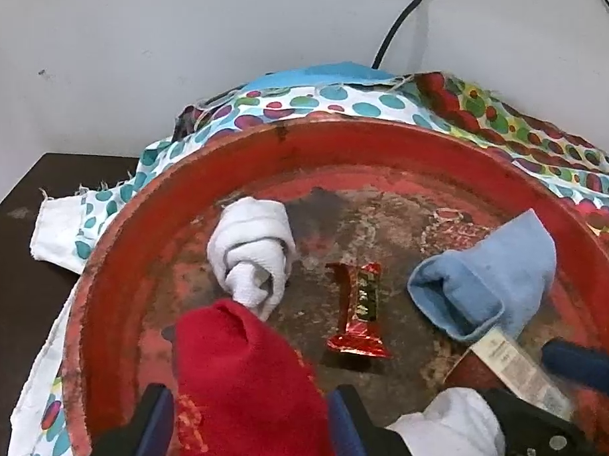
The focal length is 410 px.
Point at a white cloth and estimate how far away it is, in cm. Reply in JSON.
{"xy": [251, 252], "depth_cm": 19.1}
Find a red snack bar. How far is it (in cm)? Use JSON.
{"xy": [357, 336], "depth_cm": 18.6}
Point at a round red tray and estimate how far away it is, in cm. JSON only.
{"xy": [391, 192], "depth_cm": 27.7}
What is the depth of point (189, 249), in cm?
24.5
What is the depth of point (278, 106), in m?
0.317
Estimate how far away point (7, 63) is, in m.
0.470
